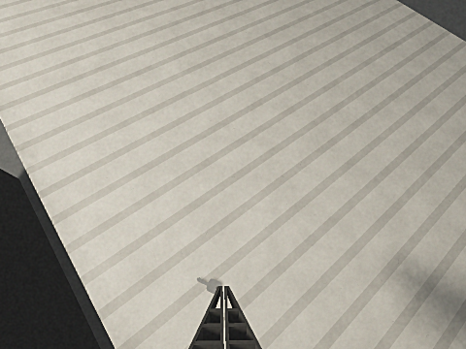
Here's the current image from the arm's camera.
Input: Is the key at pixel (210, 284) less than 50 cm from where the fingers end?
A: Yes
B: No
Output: A
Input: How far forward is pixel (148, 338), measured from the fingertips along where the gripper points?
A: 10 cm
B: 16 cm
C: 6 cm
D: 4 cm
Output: A
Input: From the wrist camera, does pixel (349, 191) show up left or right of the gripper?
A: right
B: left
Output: A
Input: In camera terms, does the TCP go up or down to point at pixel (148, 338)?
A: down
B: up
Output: A
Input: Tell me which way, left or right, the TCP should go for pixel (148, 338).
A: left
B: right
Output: A
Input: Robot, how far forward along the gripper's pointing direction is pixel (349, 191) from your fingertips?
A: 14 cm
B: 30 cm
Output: B
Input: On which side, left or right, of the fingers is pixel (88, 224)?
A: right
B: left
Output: B
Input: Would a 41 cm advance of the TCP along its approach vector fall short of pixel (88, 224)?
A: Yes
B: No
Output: B
